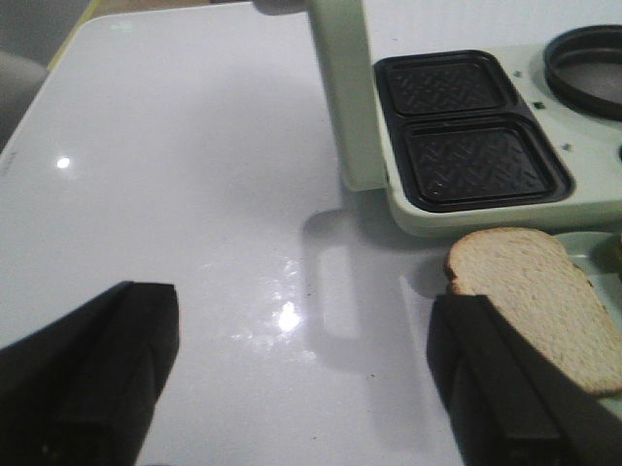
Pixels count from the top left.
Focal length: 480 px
Q: What distance separates the spot at pixel (310, 207) from the camera?
A. 288 millimetres
B. 482 millimetres
A: B.
Q: What's the front-to-back distance from the spot at pixel (190, 359) to the spot at pixel (147, 110), relative to the camera?
A. 251 millimetres
B. 403 millimetres
C. 648 millimetres
D. 156 millimetres
A: A.
Q: what is the distance from camera to the spot at pixel (257, 316) minus the distance to the spot at pixel (438, 449)
A. 150 millimetres
B. 81 millimetres
C. 44 millimetres
A: B.
Q: Tell me the distance from the viewpoint to the spot at pixel (588, 377).
A. 68 millimetres
B. 318 millimetres
C. 147 millimetres
A: B.
Q: How far into the scene is the spot at pixel (152, 432), counting from the camera?
A. 342 millimetres
B. 159 millimetres
C. 736 millimetres
D. 74 millimetres
A: A.
Q: Distance of the spot at pixel (147, 110) relative to the spot at pixel (588, 377)?
A. 561 millimetres
B. 289 millimetres
C. 2113 millimetres
D. 1089 millimetres
A: A.
